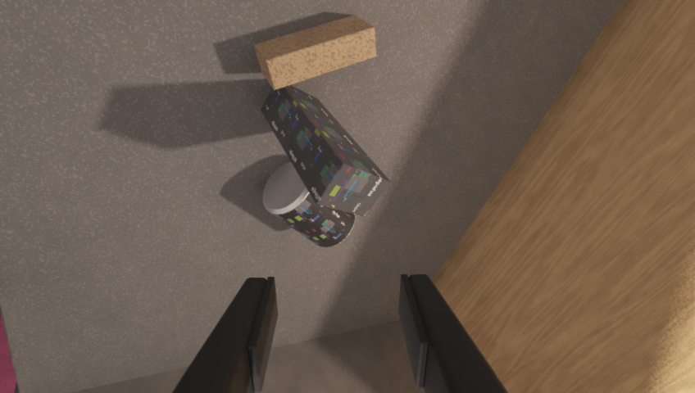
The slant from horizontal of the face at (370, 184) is 0 degrees.
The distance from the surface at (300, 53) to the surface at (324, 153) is 107 mm.
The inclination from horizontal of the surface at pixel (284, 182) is 90 degrees.
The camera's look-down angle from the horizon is 43 degrees.
